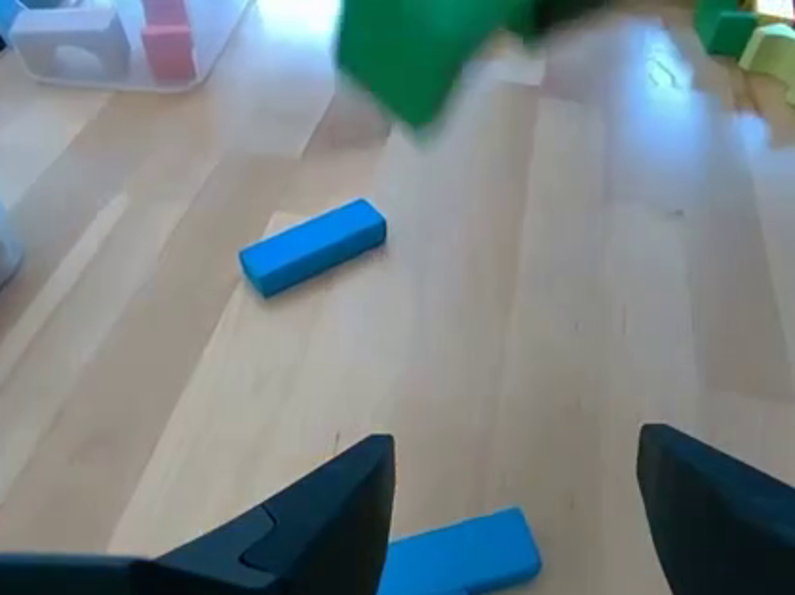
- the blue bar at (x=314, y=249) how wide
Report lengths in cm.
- about 3 centimetres
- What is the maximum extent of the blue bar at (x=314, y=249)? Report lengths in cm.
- about 8 centimetres
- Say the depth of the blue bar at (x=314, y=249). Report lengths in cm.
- about 32 centimetres
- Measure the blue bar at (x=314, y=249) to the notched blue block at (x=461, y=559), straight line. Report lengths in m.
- about 0.17 metres
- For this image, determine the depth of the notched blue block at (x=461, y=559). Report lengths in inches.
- about 9 inches
